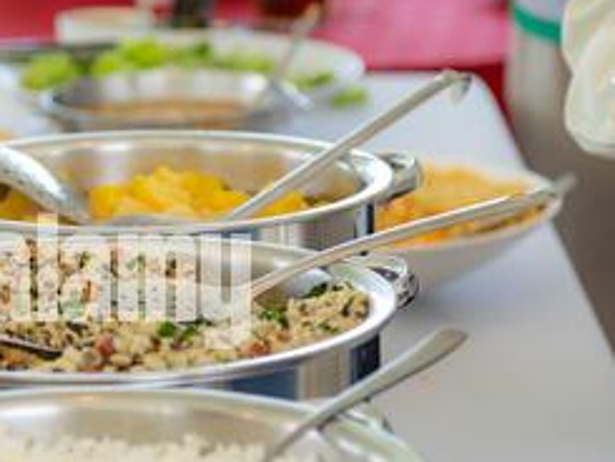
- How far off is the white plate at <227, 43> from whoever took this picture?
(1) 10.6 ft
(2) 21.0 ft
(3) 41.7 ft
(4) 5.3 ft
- (1) 10.6 ft
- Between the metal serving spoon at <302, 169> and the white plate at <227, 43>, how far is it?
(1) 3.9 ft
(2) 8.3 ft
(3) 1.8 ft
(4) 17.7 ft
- (1) 3.9 ft
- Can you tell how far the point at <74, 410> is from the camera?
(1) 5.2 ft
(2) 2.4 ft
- (1) 5.2 ft
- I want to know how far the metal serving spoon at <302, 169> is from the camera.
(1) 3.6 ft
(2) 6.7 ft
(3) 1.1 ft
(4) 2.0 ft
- (2) 6.7 ft
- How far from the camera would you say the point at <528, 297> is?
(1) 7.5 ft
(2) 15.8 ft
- (1) 7.5 ft
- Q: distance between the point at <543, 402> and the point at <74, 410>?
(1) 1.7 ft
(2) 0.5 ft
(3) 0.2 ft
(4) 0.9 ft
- (1) 1.7 ft
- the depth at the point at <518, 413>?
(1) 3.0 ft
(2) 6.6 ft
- (2) 6.6 ft
